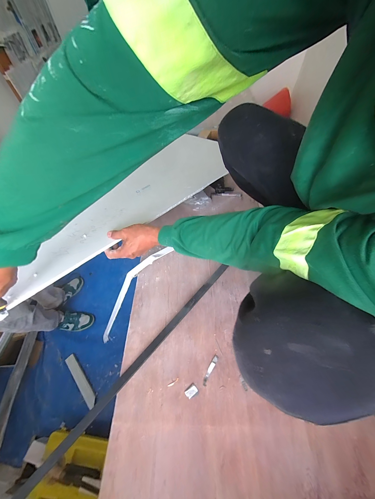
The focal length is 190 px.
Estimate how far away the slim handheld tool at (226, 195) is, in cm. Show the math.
Opposite edges: (211, 194), (242, 195)
True size across the line of sight ≈ 13.7 cm
Apparent size = √((242 − 211)² + (195 − 194)²) = 31 px
Depth = focal length × true size ÷ apparent size = 190 × 13.7 ÷ 31 = 84.0 cm
